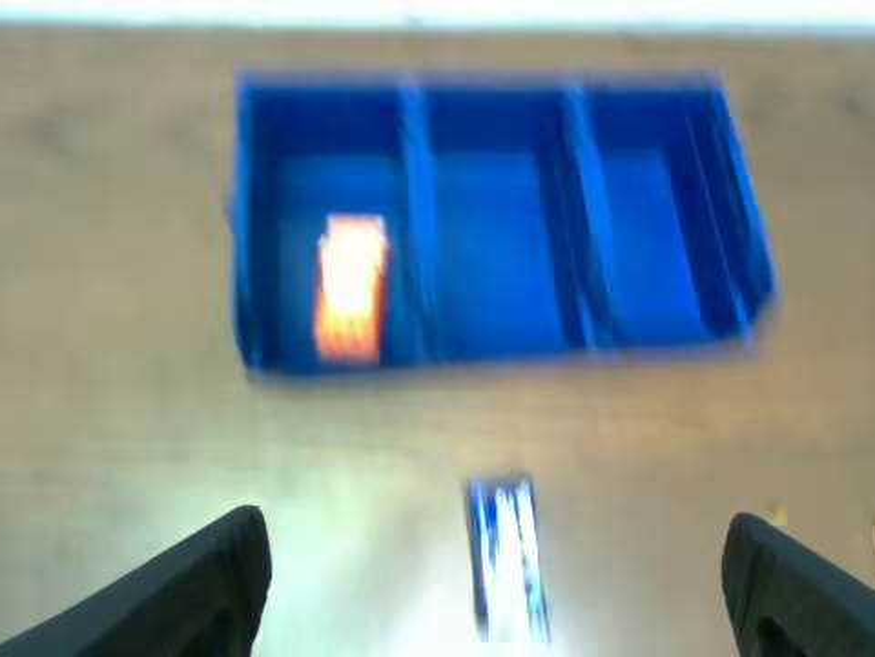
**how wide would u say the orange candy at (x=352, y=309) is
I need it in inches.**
1.5

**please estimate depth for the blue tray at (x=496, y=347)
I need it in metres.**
0.385

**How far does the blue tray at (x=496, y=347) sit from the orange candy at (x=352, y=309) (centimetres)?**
9.8

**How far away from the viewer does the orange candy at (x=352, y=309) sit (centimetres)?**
34.0

